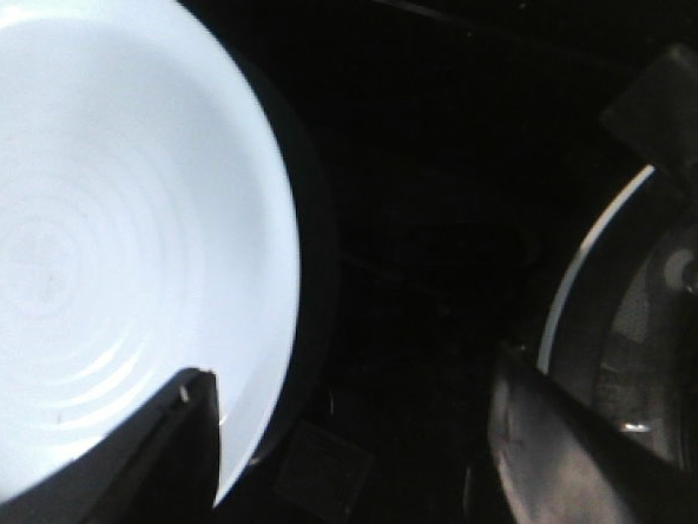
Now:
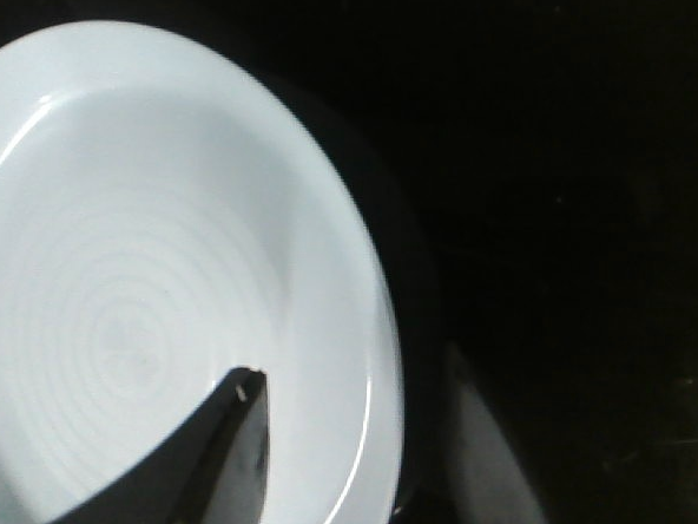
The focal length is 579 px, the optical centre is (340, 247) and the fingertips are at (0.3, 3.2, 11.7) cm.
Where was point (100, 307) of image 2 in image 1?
[11, 221]
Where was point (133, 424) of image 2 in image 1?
[25, 337]
